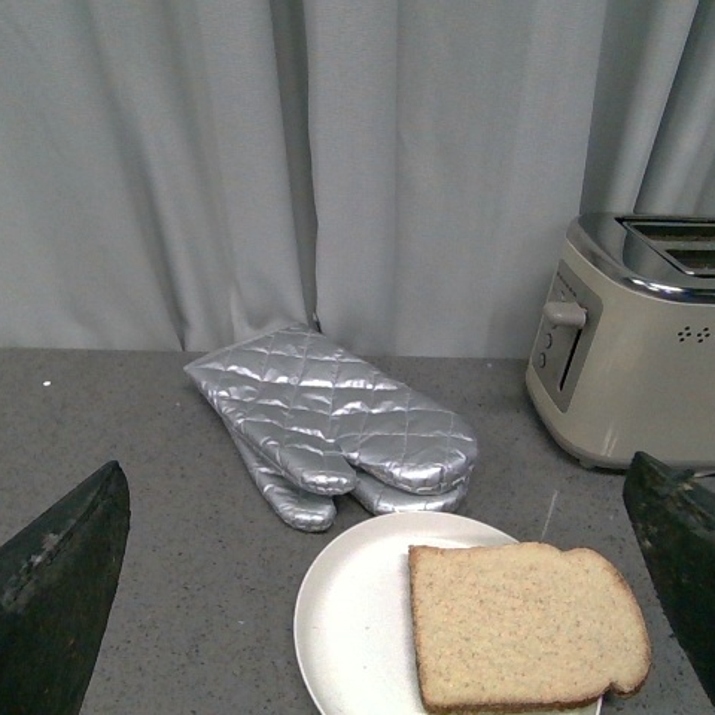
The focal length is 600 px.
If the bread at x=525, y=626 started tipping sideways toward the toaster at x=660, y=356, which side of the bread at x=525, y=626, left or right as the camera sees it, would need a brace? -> right
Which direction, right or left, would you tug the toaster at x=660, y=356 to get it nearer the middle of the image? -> left
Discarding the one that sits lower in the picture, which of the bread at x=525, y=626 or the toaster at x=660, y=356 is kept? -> the toaster
